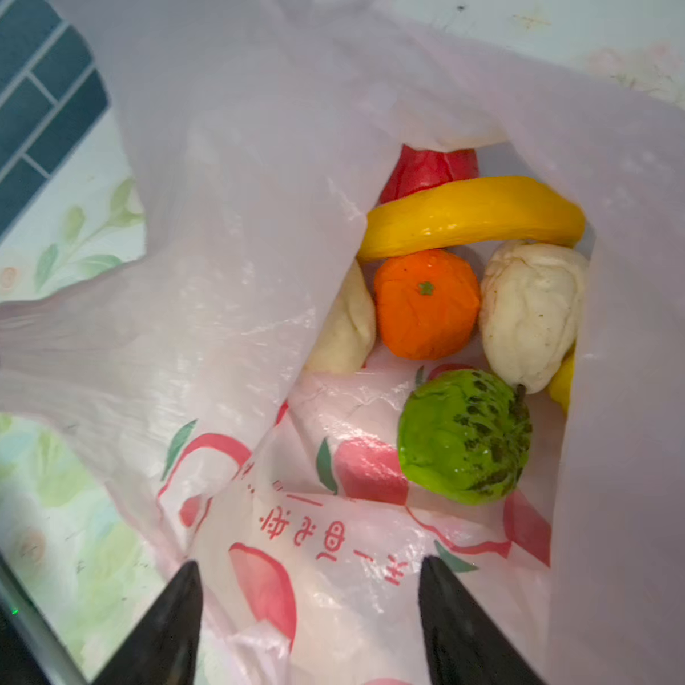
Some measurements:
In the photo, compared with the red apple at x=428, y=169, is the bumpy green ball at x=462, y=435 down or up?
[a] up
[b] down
[b] down
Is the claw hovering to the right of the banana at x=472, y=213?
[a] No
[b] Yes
[a] No
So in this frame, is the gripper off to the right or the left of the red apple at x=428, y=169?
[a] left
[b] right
[a] left
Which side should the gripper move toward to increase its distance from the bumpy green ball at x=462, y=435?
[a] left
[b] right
[a] left
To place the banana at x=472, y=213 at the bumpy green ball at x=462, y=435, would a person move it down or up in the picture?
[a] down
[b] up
[a] down
